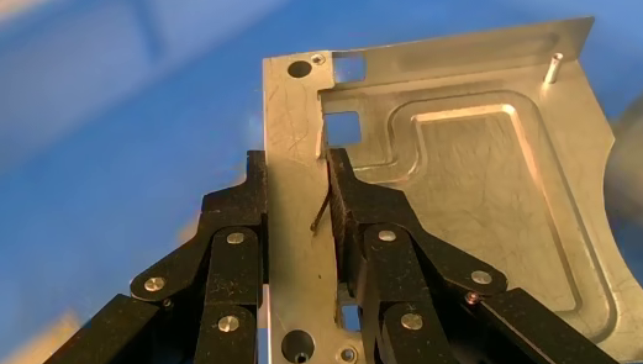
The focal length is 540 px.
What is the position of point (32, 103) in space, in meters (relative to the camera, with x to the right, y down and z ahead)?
(-0.152, -0.042, 0.266)

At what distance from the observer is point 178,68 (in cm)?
31.5

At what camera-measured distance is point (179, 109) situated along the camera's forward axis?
29.4 centimetres

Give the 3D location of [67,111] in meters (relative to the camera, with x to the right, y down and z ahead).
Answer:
(-0.140, -0.039, 0.281)

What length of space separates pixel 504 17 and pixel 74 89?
0.830 ft

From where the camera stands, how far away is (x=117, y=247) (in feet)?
0.798

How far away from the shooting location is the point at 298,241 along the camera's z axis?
153 mm

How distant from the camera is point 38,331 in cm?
21.8

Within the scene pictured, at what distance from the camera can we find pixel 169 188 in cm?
26.2

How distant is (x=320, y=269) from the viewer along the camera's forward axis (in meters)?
0.149

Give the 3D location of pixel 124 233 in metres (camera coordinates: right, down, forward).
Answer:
(-0.094, 0.025, 0.247)

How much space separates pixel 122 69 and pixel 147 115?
0.030m

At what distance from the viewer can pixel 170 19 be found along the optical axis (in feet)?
0.973

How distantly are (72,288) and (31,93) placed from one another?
0.350 ft

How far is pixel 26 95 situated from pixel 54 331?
12.3cm

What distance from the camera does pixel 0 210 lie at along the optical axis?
258 millimetres

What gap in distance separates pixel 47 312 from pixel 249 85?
0.158 meters
